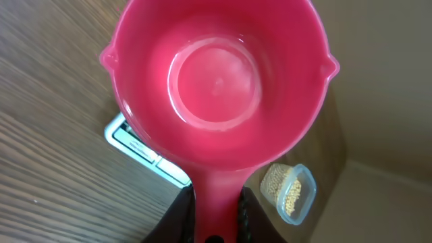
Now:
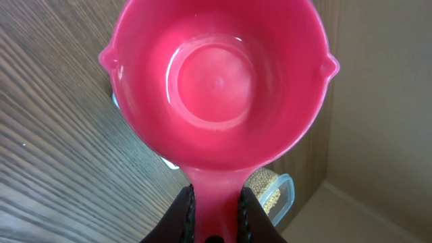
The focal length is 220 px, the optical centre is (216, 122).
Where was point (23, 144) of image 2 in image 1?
[35, 200]
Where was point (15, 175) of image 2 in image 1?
[34, 231]
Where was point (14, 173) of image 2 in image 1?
[33, 230]
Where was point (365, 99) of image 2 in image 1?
[362, 69]
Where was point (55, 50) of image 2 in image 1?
[41, 109]
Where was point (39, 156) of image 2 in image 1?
[52, 208]
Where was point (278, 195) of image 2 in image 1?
[299, 186]
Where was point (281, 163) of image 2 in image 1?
[295, 153]
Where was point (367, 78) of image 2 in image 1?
[357, 48]
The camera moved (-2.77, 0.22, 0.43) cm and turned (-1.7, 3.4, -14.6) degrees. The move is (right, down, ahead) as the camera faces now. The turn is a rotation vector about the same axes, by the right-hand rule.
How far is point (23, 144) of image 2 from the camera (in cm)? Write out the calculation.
Same point in image 1: (35, 200)
Lens distortion: small
Without the rotation = (35, 200) rotated by (1.7, -3.4, 14.6) degrees = (-1, 145)
Shift in x = -1 - 23 = -24 px
Pixels from centre = -1 - 216 = -217 px
Depth = (focal length * move right - pixels from centre * move ahead) / shift = (220 * (-2.77) - (-217) * 0.43) / (-24) = (-609.4 - (-93.31)) / (-24) = -516.09 / (-24) = 21.5 cm
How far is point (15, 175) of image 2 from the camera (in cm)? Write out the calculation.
Same point in image 1: (34, 231)
Lens distortion: small
Without the rotation = (34, 231) rotated by (1.7, -3.4, 14.6) degrees = (-9, 176)
Shift in x = -9 - 15 = -24 px
Pixels from centre = -9 - 216 = -225 px
Depth = (focal length * move right - pixels from centre * move ahead) / shift = (220 * (-2.77) - (-225) * 0.43) / (-24) = (-609.4 - (-96.75)) / (-24) = -512.65 / (-24) = 21.4 cm
